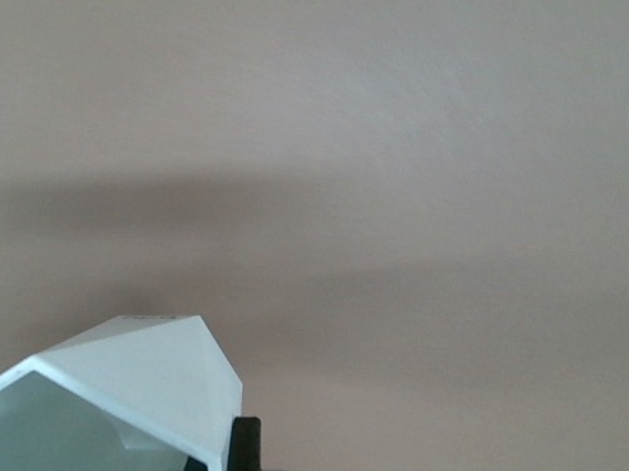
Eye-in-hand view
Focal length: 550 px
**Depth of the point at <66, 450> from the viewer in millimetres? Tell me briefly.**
174mm from the camera.

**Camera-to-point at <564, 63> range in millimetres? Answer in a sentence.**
The depth is 288mm.

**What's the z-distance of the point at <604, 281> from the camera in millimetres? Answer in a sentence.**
The depth is 307mm.

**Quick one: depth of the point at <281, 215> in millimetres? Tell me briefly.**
About 293mm from the camera.

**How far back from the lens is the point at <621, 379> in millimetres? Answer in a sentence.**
It's 317mm away.

